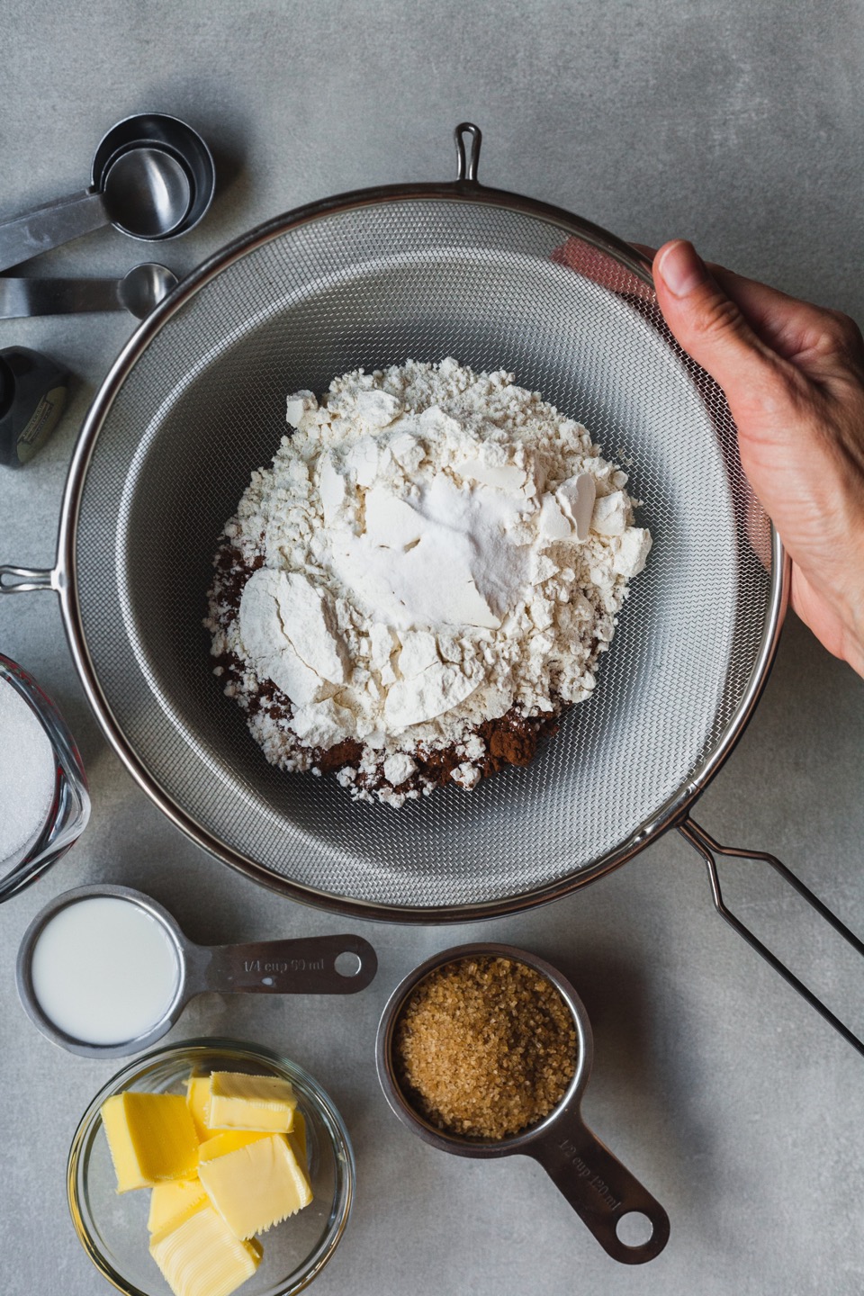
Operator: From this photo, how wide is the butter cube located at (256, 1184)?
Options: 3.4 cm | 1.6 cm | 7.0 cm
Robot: 3.4 cm
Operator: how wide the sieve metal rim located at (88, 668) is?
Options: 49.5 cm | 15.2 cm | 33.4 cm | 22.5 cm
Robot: 22.5 cm
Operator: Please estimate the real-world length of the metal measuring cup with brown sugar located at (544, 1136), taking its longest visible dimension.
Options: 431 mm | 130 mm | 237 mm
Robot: 130 mm
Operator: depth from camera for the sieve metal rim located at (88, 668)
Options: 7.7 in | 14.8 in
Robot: 14.8 in
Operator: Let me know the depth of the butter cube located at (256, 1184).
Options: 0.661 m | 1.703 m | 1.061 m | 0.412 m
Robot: 0.412 m
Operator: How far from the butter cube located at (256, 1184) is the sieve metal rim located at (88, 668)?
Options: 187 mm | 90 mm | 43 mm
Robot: 187 mm
